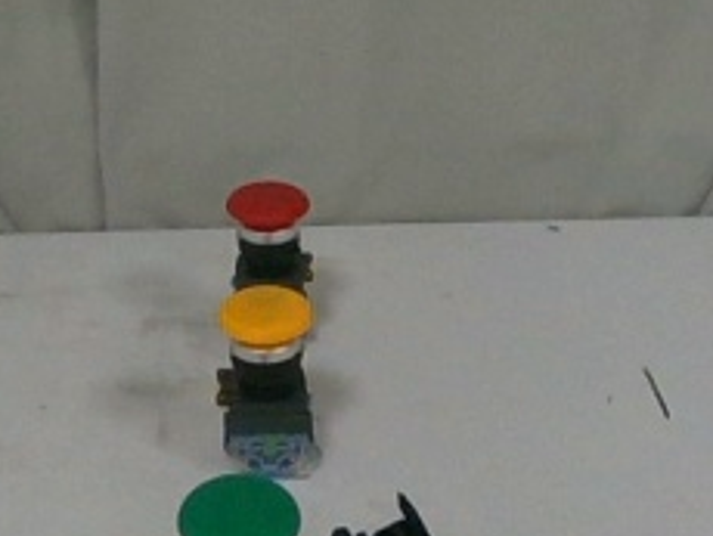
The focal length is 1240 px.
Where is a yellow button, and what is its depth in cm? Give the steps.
Pixel: (265, 314)
Endpoints: (221, 317), (311, 317)
Size in pixels = 311 - 221 = 90 px
Real size ≈ 3.5 cm
Distance from the camera = focal length * real size / size in pixels = 1240 * 3.5 / 90 = 48.2 cm
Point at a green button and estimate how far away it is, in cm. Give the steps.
Pixel: (237, 522)
Endpoints: (178, 520), (299, 520)
Size in pixels = 299 - 178 = 121 px
Real size ≈ 3.7 cm
Distance from the camera = focal length * real size / size in pixels = 1240 * 3.7 / 121 = 37.9 cm
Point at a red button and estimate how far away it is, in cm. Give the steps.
Pixel: (265, 206)
Endpoints: (227, 206), (308, 206)
Size in pixels = 308 - 227 = 81 px
Real size ≈ 3.6 cm
Distance from the camera = focal length * real size / size in pixels = 1240 * 3.6 / 81 = 55.1 cm
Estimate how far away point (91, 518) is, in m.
0.492
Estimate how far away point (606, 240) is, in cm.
66.8
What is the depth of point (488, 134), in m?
0.650
